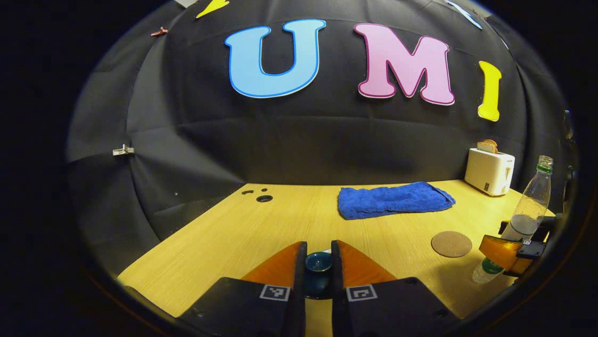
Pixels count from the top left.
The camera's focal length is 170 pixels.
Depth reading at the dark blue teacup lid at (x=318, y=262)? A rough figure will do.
116 mm, roughly.
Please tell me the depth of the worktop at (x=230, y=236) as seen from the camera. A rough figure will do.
Looks like 349 mm.
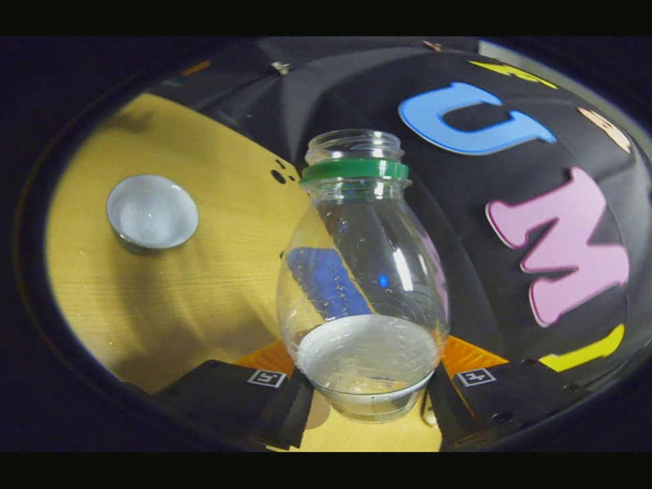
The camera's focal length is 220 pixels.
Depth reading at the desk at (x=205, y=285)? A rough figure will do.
161 mm, roughly.
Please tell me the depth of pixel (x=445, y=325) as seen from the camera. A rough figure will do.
Looks like 69 mm.
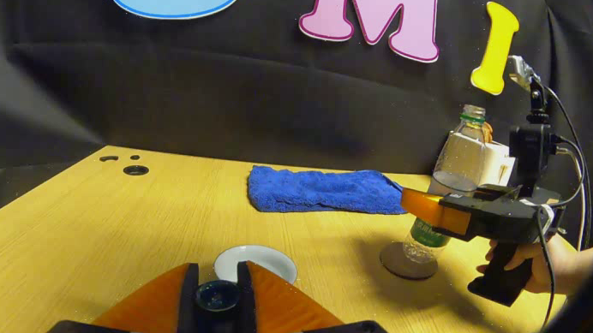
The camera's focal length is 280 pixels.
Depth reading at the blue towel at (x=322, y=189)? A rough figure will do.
536 mm, roughly.
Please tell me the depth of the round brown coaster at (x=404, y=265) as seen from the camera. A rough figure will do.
Looks like 342 mm.
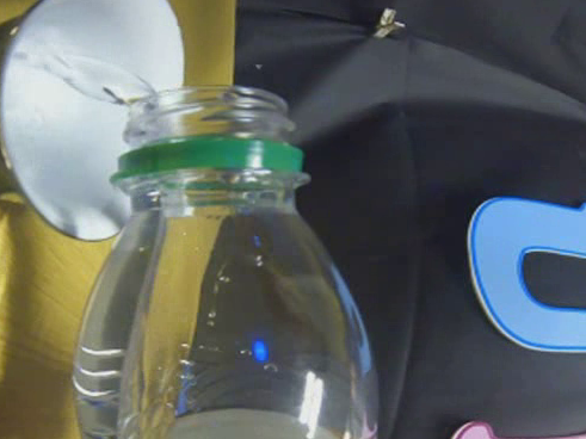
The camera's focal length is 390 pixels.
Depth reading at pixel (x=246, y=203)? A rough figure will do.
71 mm, roughly.
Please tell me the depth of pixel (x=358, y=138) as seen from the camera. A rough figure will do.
Looks like 475 mm.
